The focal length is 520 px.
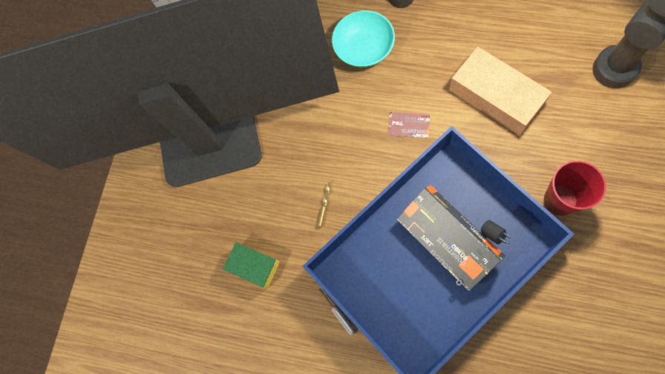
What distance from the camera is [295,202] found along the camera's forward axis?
109.6cm

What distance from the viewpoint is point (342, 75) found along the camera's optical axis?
1163 mm

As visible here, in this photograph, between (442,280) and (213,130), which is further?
(213,130)

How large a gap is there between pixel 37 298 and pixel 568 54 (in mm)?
2027

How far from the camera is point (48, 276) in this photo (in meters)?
2.047

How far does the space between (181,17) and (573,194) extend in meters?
0.790

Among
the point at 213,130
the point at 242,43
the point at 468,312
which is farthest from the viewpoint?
the point at 213,130

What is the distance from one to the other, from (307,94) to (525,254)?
0.532 m

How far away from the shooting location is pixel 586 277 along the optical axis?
0.983m

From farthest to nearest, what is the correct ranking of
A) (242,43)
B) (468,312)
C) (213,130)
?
(213,130) > (468,312) > (242,43)

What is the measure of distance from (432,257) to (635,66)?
564 millimetres

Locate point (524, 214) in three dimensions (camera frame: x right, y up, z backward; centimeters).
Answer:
(38.0, -5.4, -102.7)

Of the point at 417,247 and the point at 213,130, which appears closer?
the point at 417,247

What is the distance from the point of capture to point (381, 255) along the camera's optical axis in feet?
3.412

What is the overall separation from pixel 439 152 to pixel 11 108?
2.587 feet

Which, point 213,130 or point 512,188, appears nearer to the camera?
point 512,188

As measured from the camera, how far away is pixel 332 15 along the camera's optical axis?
3.964ft

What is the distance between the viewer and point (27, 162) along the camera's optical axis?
2199 millimetres

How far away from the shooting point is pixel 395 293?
1.017 m

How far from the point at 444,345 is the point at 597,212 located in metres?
0.397

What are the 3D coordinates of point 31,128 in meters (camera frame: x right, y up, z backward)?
(-0.537, 0.104, -0.926)

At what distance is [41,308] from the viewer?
6.612 feet

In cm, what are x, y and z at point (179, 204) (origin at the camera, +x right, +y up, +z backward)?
(-33.3, -3.8, -112.8)
